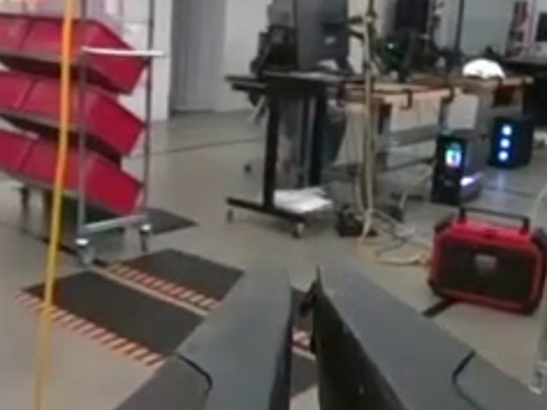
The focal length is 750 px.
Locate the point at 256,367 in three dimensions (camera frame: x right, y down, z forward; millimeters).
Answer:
(-2, 15, 72)

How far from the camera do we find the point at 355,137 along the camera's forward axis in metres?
4.940

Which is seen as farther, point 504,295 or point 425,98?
point 425,98

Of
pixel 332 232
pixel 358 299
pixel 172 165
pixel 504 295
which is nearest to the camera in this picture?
pixel 358 299

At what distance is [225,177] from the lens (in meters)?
5.318

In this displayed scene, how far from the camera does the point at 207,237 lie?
165.43 inches

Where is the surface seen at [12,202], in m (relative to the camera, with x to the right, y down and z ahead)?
(-1.515, -0.015, 4.285)

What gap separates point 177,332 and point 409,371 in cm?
307.3

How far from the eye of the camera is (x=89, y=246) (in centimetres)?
373.5

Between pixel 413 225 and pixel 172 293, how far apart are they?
5.891 feet

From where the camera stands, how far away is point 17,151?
379.5 centimetres

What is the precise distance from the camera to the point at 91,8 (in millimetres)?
3572

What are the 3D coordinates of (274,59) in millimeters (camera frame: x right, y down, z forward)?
(2, -839, 4278)

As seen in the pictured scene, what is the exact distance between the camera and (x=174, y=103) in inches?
237.49

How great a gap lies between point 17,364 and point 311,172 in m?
2.341

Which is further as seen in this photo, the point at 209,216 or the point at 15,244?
the point at 209,216

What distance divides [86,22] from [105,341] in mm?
1488

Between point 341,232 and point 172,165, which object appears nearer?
point 341,232

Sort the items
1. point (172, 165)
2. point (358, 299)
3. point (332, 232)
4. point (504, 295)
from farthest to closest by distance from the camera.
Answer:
point (172, 165), point (332, 232), point (504, 295), point (358, 299)

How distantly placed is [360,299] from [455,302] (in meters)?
3.667

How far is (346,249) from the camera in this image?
416.8 centimetres

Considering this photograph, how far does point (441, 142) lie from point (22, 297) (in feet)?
10.108

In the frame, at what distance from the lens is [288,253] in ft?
13.308
